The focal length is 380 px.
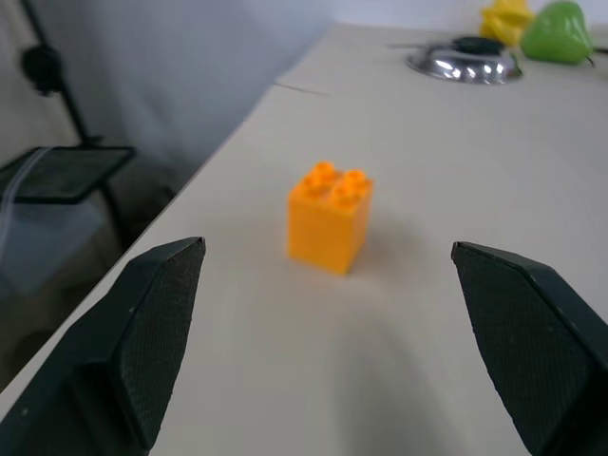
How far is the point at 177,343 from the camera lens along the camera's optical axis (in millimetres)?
81

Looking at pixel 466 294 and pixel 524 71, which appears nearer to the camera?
pixel 466 294

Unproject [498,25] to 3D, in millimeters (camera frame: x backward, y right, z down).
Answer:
(-594, 312, -328)

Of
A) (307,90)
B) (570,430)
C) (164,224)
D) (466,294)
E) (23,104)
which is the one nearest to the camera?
(570,430)

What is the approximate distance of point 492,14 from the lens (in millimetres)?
599

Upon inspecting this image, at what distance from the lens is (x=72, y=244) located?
0.779 m

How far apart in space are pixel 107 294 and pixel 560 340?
0.080 meters

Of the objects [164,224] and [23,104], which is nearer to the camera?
[164,224]

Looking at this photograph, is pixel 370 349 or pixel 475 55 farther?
pixel 475 55

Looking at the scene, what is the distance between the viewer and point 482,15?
0.618 metres

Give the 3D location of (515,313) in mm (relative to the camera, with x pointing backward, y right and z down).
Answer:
(-75, 43, 17)

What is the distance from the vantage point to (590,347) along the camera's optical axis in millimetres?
59

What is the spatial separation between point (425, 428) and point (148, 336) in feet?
0.355

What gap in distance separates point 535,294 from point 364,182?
5.04 inches

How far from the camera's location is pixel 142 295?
0.066 metres

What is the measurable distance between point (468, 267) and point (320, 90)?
15.70 inches

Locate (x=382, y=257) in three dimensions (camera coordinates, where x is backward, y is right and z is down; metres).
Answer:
(-0.209, 0.044, 0.016)

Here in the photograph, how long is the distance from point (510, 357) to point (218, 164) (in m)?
0.262

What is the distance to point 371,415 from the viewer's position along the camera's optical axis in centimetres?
13.8

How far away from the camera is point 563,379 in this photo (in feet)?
0.203

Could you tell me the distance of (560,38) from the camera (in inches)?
20.40

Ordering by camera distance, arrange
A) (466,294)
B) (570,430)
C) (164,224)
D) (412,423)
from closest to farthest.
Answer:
(570,430)
(466,294)
(412,423)
(164,224)

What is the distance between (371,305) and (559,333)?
121mm
